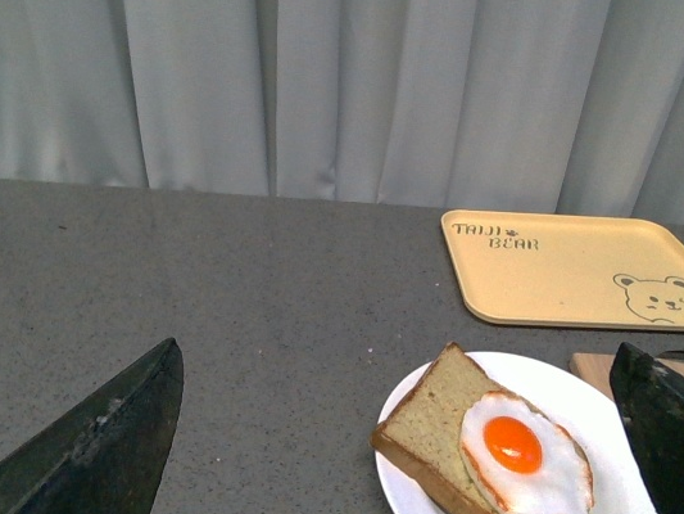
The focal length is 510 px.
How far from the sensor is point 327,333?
0.499m

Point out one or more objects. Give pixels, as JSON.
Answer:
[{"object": "plate", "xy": [610, 494]}]

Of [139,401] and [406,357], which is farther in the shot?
[406,357]

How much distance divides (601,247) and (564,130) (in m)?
0.160

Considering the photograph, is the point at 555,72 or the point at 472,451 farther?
the point at 555,72

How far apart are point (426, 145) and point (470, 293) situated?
22.7 centimetres

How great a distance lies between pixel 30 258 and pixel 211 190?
252mm

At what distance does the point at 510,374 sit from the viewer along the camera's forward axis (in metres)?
0.425

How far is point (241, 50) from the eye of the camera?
0.626 metres

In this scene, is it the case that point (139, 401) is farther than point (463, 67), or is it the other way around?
point (463, 67)

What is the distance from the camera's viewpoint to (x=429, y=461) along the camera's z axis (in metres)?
0.309

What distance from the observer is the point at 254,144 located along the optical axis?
2.285 feet

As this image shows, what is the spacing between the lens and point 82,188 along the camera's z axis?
2.444 ft

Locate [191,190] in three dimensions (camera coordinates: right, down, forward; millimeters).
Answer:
(-219, -97, 752)

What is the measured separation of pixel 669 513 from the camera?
0.270ft

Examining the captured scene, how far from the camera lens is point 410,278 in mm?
588

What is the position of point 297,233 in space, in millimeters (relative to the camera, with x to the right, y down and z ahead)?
(-58, -31, 664)

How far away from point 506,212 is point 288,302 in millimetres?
351
